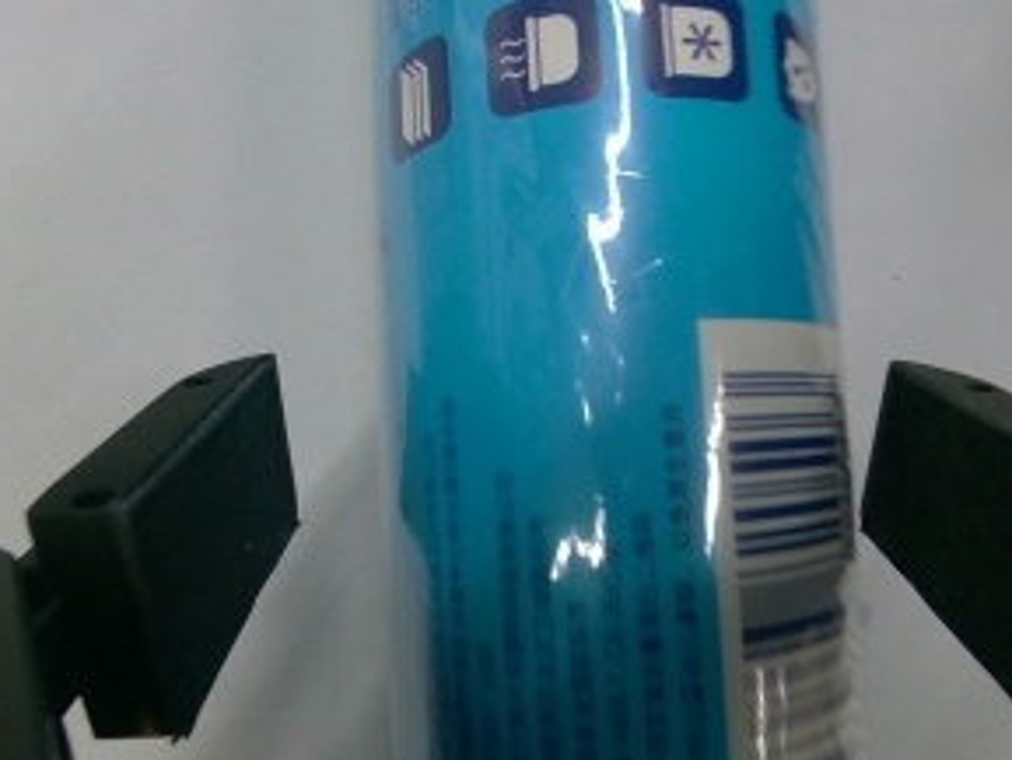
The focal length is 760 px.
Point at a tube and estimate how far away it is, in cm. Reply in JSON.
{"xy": [611, 351], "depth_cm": 7.6}
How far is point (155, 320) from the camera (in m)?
0.13
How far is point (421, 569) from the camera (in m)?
0.08
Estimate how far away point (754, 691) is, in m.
0.07
